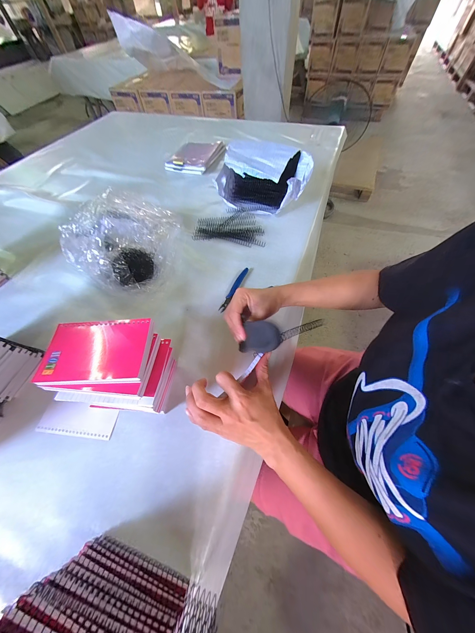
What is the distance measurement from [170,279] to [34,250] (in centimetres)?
43.0

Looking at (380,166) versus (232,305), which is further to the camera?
(380,166)

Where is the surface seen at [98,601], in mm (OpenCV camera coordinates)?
(-126, 259, 189)

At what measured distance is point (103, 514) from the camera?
0.277 m

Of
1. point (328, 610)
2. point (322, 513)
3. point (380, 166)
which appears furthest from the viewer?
point (380, 166)

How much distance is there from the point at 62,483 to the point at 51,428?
8.7 centimetres

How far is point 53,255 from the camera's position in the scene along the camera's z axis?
538 millimetres

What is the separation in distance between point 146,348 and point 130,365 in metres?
0.027

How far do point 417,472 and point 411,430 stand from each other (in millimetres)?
38

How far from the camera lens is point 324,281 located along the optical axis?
37.3 centimetres

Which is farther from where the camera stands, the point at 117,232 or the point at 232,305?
the point at 117,232

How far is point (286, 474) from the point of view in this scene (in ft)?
0.834

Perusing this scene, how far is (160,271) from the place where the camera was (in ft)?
1.466

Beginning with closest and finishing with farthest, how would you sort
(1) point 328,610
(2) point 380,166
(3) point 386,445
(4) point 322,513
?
(3) point 386,445 < (4) point 322,513 < (1) point 328,610 < (2) point 380,166

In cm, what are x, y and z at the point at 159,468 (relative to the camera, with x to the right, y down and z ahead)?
(-11.3, 22.0, 30.1)

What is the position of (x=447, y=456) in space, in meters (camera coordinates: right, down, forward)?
(0.169, 0.113, 0.168)

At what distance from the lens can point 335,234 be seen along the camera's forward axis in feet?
5.496

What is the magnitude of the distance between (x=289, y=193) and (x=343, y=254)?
4.044 ft

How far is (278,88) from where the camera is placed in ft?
3.845

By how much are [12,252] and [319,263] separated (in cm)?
154.6

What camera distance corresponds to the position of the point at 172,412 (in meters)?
0.339

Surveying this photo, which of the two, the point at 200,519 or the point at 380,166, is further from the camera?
the point at 380,166

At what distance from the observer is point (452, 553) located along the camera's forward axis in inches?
6.22
